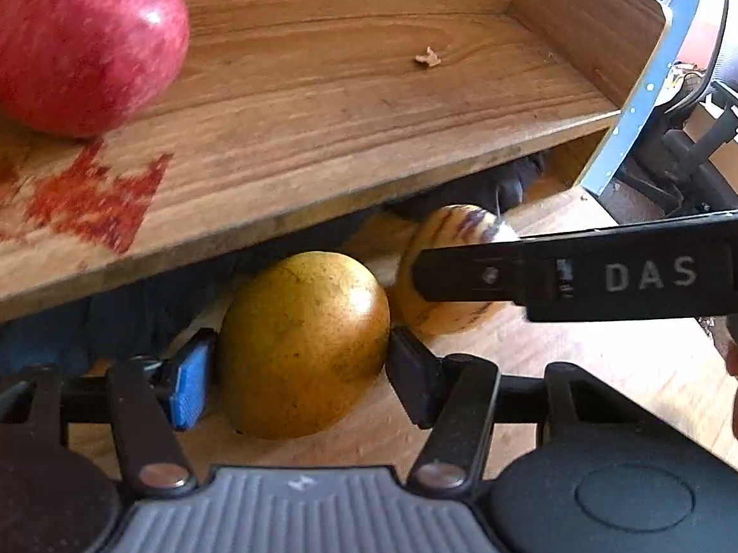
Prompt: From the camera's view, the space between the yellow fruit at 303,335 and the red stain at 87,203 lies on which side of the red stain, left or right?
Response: right

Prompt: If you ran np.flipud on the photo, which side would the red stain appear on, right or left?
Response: left

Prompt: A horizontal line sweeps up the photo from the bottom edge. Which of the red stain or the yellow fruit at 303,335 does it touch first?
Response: the yellow fruit

